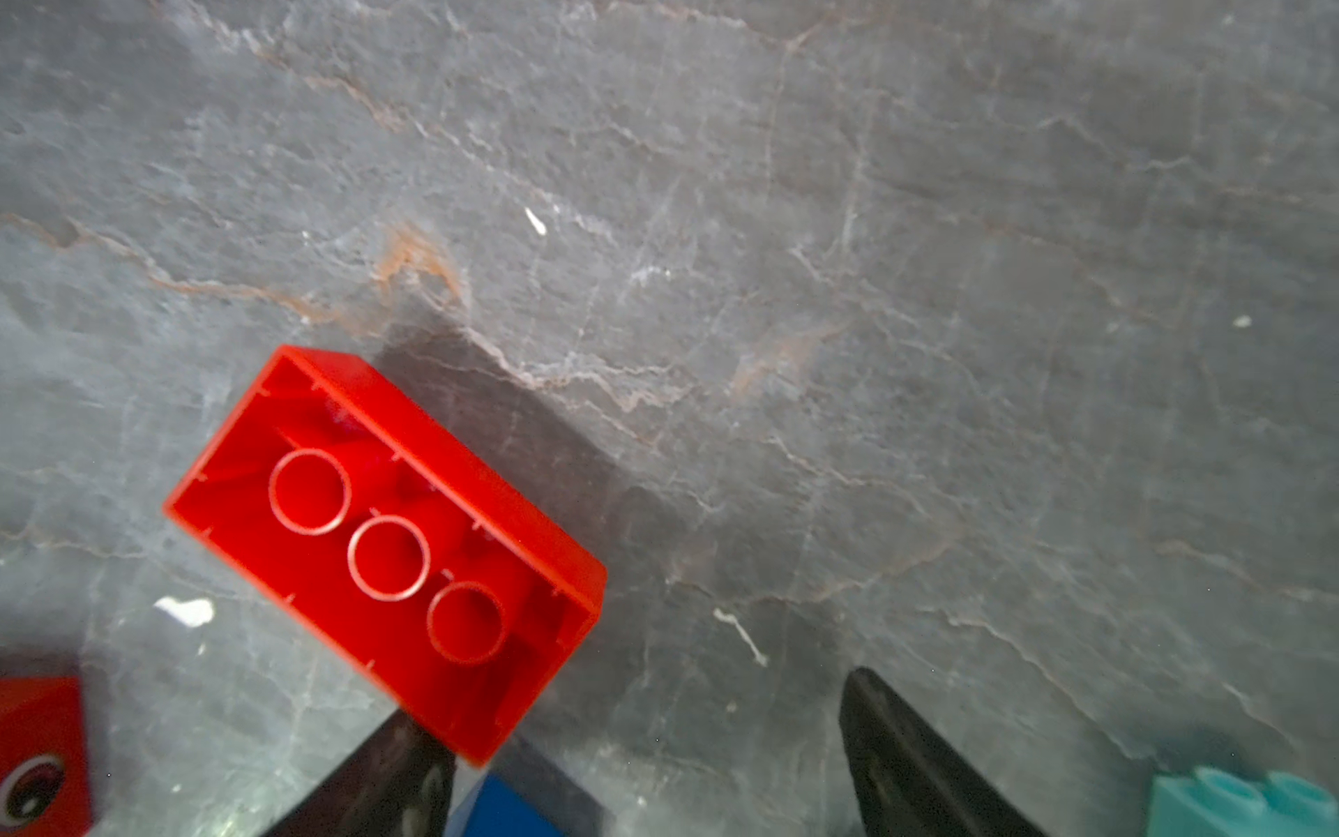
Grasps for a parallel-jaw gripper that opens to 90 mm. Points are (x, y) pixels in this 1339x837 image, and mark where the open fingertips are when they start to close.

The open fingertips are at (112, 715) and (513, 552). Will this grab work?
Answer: No

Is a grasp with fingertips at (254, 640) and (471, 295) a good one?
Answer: Yes

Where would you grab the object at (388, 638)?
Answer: [[333, 664], [529, 393]]

